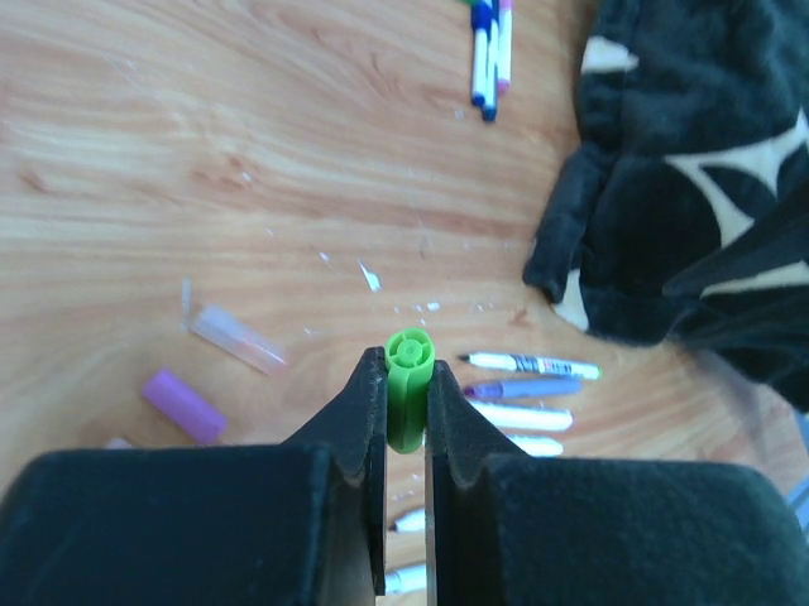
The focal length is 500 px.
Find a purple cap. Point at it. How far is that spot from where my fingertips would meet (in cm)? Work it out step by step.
Where the fingertips would meet: at (409, 369), depth: about 14.9 cm
Purple cap: at (182, 405), depth: about 17.7 cm
Ahead = object depth - fingertip depth = 17.7 - 14.9 = 2.8 cm
Right of the fingertips: about -8.2 cm
Down from the fingertips: about 1.7 cm
Total distance = sqrt(ahead^2 + right^2 + down^2) = sqrt(2.8^2 + (-8.2)^2 + 1.7^2) = 8.8 cm
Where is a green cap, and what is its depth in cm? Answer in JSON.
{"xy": [408, 356], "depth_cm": 11.8}
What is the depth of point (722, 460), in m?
0.457
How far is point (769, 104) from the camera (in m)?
0.343
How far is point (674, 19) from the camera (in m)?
0.425
